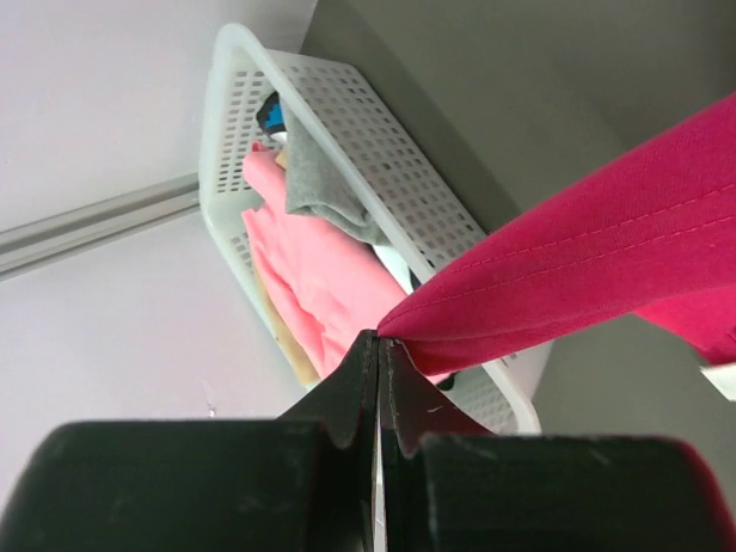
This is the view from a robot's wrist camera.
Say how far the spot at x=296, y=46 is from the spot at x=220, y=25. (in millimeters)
87
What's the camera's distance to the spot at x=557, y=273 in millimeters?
128
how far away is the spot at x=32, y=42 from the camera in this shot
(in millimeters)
288
